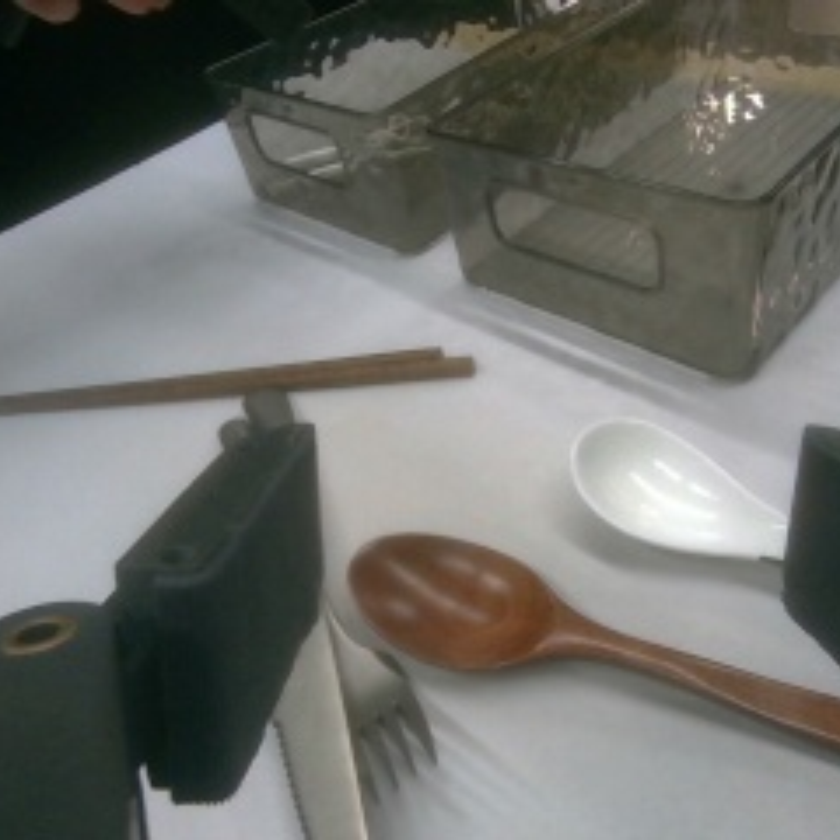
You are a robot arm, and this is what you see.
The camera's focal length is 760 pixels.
Judging from the image, the white spoon at (652, 484) is about 2.6 inches long.
In camera coordinates, the chopstick at (407, 365) has a depth of 12.9 inches.
In camera coordinates, the white spoon at (652, 484) has a depth of 9.7 inches.
The image puts the brown spoon at (456, 603) at a depth of 8.6 inches.
